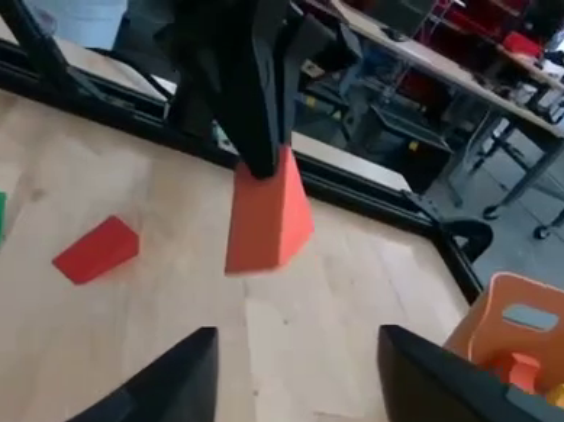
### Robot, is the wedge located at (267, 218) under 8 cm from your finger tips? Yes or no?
no

